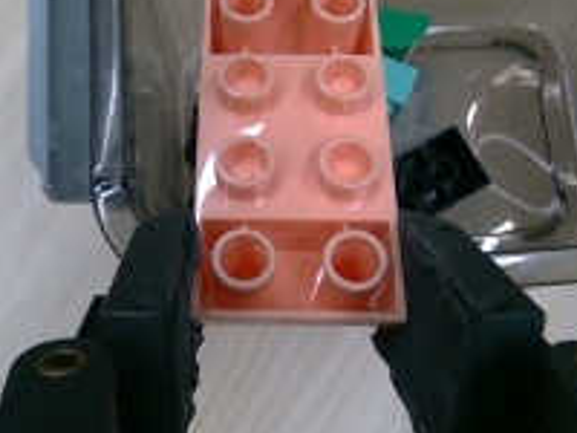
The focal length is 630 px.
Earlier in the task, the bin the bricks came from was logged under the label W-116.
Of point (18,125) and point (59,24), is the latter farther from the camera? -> no
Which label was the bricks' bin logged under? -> W-116
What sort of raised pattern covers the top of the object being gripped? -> Two columns of round, hollow studs
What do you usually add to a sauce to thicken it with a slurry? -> Cornstarch mixed with cold water
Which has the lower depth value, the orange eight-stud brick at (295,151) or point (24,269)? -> The orange eight-stud brick at (295,151), it seems.
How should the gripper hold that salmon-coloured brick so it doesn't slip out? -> Squeeze it firmly from both sides
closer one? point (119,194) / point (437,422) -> Point (437,422) is the nearer one.
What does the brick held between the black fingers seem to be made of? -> It seems to be made of shiny, hard plastic.
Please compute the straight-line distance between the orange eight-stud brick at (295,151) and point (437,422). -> 4.8 cm or so.
